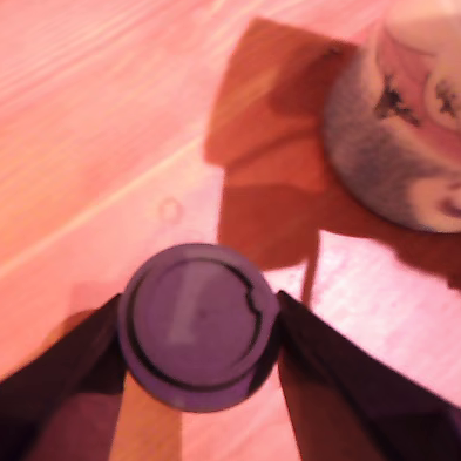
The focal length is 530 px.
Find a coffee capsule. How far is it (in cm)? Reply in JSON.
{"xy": [196, 325], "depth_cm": 12.1}
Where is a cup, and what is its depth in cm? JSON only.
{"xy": [455, 104], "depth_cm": 14.7}
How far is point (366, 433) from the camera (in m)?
0.08
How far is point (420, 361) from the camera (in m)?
0.19
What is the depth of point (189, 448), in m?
0.18
